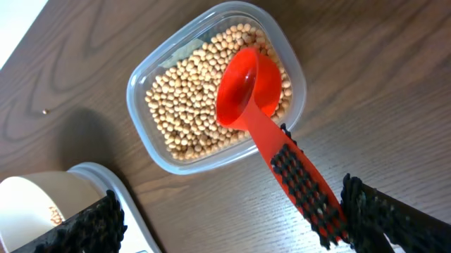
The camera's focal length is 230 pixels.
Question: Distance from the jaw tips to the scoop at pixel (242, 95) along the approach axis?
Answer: 110 millimeters

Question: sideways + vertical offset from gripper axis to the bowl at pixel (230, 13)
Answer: Right 5 millimeters; up 77 millimeters

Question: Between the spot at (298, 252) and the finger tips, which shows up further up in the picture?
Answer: The finger tips

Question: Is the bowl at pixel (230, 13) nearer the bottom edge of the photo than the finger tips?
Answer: No

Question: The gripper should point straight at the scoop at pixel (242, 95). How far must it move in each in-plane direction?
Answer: Right 15 millimeters; up 15 millimeters

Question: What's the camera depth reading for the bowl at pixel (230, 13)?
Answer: 179 millimeters

